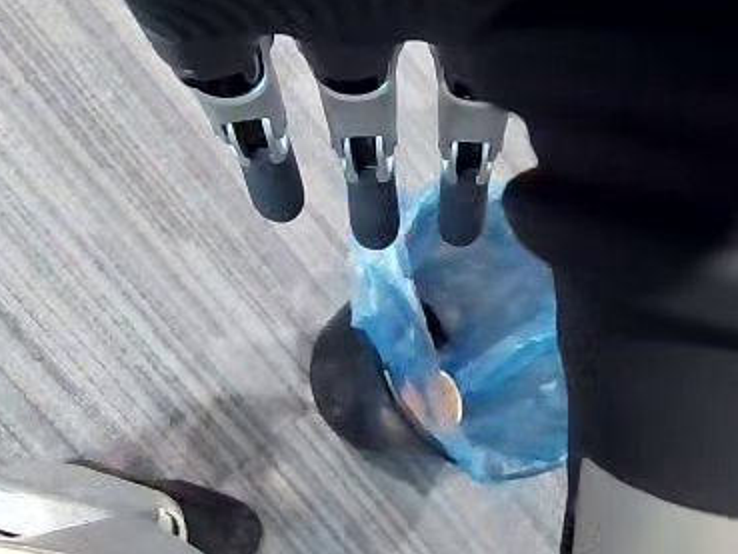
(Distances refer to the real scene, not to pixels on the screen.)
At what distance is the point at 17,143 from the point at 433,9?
0.599 m

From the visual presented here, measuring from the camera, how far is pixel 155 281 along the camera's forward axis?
586 millimetres

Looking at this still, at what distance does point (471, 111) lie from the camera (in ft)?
0.461

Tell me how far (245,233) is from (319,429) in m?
0.201

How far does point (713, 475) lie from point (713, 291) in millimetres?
27

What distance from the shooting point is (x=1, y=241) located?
568 millimetres

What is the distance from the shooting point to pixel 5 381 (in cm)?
54.6

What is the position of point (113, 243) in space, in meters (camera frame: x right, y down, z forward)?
(-0.218, -0.028, 0.586)

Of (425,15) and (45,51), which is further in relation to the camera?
(45,51)

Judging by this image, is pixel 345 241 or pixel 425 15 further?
pixel 345 241

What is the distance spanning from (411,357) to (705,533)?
325 millimetres

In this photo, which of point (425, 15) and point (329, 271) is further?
point (329, 271)

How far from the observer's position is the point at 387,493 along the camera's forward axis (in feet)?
1.964

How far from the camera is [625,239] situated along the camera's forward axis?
0.059 metres

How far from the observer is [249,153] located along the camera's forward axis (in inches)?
6.57

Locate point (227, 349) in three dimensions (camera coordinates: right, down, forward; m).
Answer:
(-0.127, 0.068, 0.590)

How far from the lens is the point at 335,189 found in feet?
2.130
